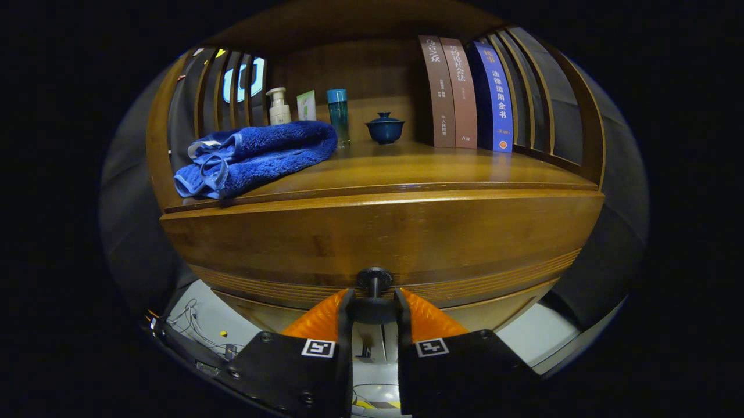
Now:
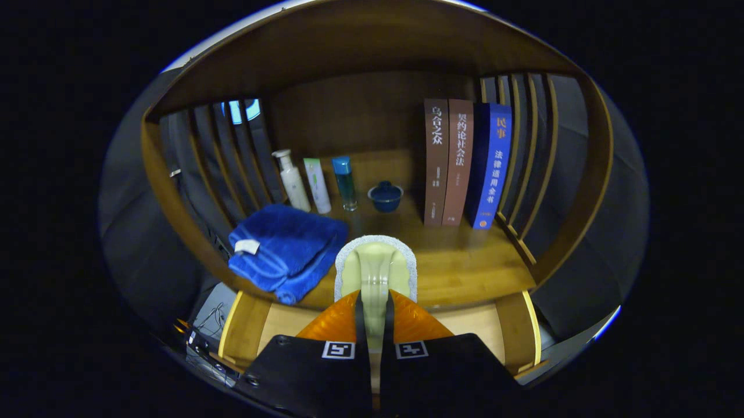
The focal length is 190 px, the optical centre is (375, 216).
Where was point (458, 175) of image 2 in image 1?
[463, 89]
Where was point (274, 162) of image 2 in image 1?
[265, 110]
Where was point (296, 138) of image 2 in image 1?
[293, 90]
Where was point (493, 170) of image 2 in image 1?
[496, 86]
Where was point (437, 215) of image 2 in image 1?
[449, 131]
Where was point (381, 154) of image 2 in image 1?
[378, 101]
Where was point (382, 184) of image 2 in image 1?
[380, 115]
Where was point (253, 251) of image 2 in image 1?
[210, 145]
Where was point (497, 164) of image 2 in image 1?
[498, 81]
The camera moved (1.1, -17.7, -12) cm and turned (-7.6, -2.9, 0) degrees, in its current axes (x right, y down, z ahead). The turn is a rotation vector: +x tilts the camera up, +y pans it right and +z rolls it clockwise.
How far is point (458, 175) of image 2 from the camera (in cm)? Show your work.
Same point in image 1: (463, 89)
Lens distortion: too large to triangulate
Depth by eye ≈ 28.8 cm
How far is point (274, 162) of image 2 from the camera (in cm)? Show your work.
Same point in image 1: (265, 110)
Lens distortion: too large to triangulate
Depth by eye ≈ 42.5 cm
